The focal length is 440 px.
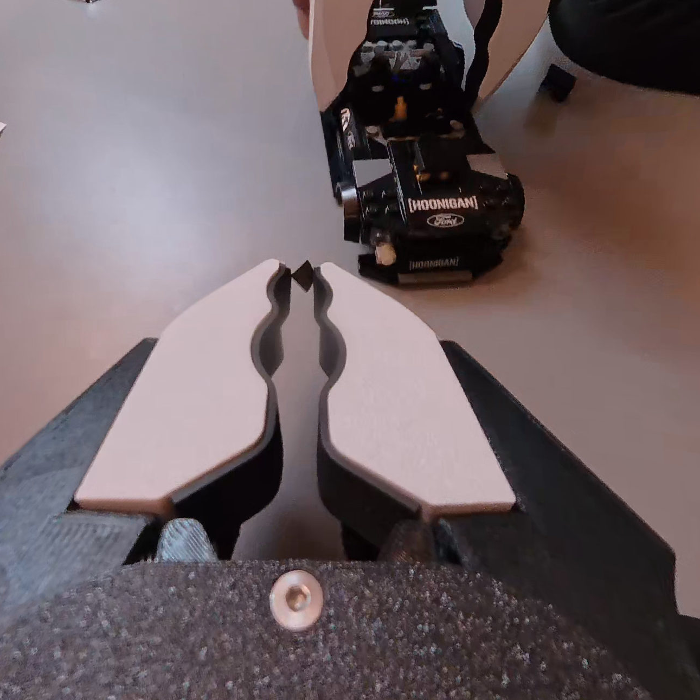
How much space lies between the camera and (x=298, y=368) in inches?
6.83

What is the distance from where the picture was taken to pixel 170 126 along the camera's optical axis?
8.42 inches

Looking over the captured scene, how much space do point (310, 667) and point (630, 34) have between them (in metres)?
0.340

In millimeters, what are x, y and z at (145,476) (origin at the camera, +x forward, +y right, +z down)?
(66, -31, 19)

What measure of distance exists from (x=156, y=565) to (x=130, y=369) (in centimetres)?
4.1

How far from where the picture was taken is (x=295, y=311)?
0.183m

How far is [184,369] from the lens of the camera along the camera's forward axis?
84mm

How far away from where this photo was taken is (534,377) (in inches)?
7.26

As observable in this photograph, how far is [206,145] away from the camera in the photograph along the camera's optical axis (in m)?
0.211

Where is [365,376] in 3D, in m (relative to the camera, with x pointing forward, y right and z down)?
(0.087, 0.002, 0.004)

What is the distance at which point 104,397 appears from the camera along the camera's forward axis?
0.251 feet

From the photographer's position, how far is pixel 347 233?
0.186 m

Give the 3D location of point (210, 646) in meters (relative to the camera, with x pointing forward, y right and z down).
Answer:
(0.048, -0.015, 0.030)

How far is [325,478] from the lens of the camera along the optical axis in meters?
0.076
